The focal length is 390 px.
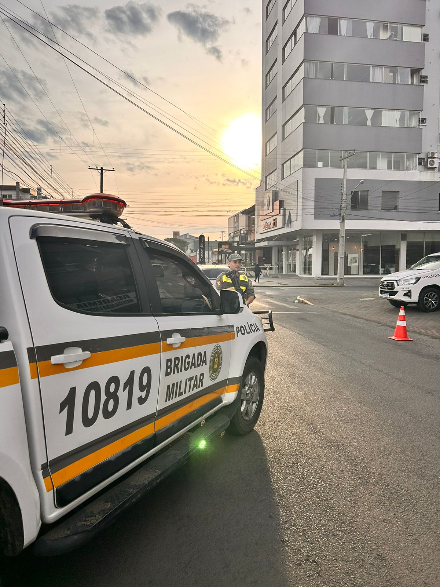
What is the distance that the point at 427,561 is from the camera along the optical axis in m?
2.22

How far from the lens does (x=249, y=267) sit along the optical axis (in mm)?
45719

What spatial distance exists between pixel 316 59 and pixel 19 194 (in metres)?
44.5

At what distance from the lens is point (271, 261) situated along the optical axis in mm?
53500

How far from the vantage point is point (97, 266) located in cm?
228

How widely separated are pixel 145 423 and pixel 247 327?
1760 mm

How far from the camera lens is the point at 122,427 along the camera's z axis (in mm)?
2166

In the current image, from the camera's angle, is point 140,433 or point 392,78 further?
point 392,78

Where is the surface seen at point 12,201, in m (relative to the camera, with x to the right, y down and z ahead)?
(-1.91, -0.84, 3.60)

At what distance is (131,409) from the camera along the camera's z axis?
2.23 metres

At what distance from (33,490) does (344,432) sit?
3117mm

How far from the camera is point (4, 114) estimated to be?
8859mm

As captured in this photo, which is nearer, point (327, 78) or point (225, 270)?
point (225, 270)

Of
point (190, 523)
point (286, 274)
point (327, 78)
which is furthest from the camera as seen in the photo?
point (286, 274)

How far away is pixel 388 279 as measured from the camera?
13211mm

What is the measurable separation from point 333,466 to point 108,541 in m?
1.86

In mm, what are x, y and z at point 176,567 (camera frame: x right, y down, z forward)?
(-240, 1510, 2162)

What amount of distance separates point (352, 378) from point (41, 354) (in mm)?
5124

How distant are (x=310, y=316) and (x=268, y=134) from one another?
3968cm

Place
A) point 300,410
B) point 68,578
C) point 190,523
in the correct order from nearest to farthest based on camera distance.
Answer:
point 68,578 < point 190,523 < point 300,410

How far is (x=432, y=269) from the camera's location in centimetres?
1274

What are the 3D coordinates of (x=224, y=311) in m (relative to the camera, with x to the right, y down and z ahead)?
(0.04, 0.15, 3.41)

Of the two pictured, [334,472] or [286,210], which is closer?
[334,472]
